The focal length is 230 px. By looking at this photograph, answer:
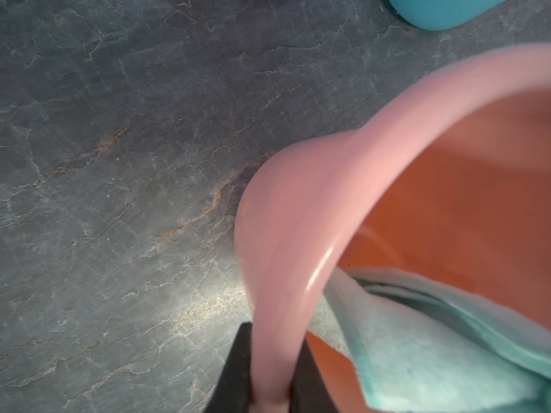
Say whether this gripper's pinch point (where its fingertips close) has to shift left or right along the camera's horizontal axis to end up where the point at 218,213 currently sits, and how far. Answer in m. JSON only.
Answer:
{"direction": "left", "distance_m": 0.057}

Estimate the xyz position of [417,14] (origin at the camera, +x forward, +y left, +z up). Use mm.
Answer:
(279, -165, 211)

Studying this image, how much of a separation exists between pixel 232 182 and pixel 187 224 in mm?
64

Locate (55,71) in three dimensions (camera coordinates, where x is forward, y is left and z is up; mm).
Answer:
(196, 198, 114)

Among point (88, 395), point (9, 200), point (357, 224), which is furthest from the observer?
point (88, 395)

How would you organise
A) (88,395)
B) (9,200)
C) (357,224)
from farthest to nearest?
(88,395)
(9,200)
(357,224)

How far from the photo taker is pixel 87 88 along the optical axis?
8.05 inches

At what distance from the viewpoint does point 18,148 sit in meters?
0.192

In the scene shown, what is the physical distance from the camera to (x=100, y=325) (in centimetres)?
22.4

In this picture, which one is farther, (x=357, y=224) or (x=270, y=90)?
(x=270, y=90)

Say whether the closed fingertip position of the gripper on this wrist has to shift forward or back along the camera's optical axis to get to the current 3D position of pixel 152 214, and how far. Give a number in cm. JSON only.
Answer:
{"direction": "forward", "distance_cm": 13.4}

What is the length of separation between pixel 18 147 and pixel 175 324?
0.700 feet

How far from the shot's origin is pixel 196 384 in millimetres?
258

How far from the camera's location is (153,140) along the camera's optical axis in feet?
0.737

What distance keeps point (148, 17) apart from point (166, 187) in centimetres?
15.4

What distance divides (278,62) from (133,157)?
181mm

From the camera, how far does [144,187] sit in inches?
8.88

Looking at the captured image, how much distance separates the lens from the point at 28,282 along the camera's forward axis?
0.203 metres

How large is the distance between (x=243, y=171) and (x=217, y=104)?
71mm

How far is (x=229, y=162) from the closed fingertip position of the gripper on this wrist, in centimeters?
18.5

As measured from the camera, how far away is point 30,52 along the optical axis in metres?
0.190

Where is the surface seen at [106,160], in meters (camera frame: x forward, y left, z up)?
(0.214, 0.163, 0.042)

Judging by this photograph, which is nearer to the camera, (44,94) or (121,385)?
(44,94)

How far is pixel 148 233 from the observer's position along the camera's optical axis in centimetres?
23.0

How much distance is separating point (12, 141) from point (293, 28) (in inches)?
11.54

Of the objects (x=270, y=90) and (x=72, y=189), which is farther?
(x=270, y=90)

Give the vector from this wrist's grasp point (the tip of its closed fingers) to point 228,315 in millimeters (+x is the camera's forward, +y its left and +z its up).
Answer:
(166, 49, -66)
